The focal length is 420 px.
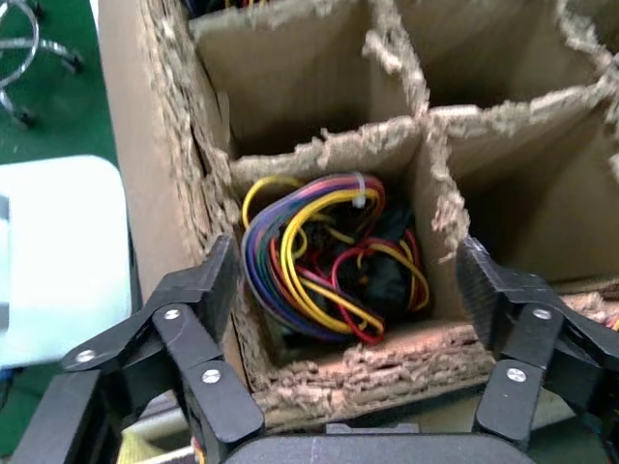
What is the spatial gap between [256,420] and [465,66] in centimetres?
26.3

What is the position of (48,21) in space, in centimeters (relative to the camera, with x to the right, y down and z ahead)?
(-121.7, -98.3, 198.5)

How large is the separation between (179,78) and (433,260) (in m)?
0.142

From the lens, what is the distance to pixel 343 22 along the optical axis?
0.216 meters

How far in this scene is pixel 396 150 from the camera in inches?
7.54

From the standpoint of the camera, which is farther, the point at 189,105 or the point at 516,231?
the point at 516,231

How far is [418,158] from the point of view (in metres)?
0.194

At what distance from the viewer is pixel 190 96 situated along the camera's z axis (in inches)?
7.35

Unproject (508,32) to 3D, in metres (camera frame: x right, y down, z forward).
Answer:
(0.113, -0.114, 0.237)

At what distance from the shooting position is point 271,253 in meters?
0.183

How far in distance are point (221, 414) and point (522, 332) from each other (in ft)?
0.228

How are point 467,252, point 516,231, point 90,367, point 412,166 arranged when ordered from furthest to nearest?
point 516,231 > point 412,166 > point 467,252 > point 90,367

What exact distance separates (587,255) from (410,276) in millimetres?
98

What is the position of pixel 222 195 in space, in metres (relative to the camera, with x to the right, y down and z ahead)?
(-0.038, -0.016, 0.187)

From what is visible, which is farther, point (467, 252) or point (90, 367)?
point (467, 252)

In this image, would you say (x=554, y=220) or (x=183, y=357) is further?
(x=554, y=220)

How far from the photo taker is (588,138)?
20.3 centimetres

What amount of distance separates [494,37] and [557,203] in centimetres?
10.3

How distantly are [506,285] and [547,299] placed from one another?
0.037 feet

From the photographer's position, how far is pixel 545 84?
22.9cm

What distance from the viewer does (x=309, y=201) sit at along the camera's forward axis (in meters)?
0.186

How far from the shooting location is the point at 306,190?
0.186m

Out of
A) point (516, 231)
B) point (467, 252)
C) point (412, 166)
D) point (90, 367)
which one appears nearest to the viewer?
point (90, 367)
